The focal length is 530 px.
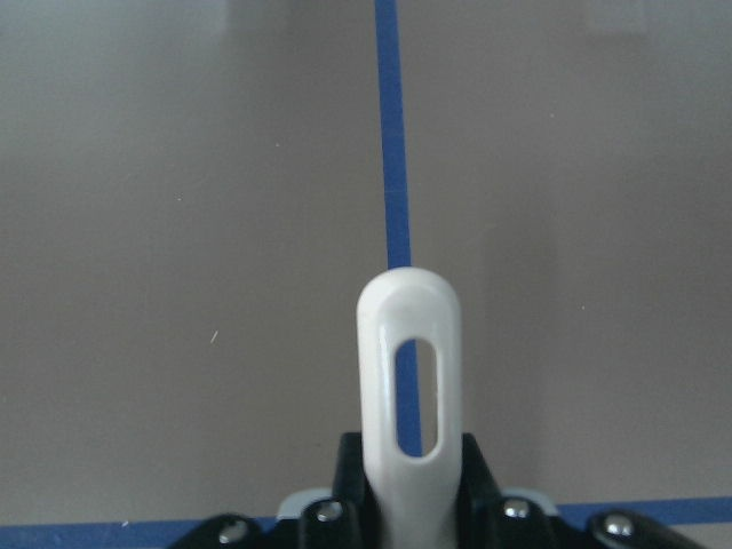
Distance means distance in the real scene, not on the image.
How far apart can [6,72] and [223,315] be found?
14.5 centimetres

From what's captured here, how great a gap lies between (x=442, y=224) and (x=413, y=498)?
4.74 inches

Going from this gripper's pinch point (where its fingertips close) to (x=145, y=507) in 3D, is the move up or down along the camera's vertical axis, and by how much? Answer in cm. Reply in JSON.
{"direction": "down", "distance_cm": 3.0}

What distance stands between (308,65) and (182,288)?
11.1 centimetres

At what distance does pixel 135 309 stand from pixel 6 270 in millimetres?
56

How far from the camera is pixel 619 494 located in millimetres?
207

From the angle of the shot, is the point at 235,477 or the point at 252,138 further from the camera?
the point at 252,138

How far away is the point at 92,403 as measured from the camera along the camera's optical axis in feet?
0.681

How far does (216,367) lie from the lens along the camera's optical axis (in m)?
0.211

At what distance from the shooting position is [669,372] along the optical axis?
21.5 centimetres

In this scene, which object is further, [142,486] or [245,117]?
[245,117]

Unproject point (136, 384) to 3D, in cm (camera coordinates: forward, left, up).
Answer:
(20.9, 9.1, -4.3)

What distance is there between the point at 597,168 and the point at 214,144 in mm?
165

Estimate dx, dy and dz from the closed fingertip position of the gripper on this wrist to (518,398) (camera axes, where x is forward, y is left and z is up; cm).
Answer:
(5.2, -4.8, 0.9)

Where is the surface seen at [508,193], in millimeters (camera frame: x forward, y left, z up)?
(226, -60, 35)

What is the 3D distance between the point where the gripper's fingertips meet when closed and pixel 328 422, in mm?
55

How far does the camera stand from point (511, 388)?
0.213m

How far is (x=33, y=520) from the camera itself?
20.0 cm

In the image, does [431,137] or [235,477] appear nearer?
[235,477]

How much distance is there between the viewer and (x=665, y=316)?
0.719 ft

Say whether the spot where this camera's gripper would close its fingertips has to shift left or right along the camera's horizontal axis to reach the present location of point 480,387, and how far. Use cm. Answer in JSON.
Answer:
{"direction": "right", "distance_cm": 3.3}

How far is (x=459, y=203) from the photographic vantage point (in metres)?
0.225

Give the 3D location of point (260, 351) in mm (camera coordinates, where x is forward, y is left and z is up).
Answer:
(213, 43, -30)

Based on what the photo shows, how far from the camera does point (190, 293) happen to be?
0.216m

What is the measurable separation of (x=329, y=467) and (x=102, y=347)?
0.102 m
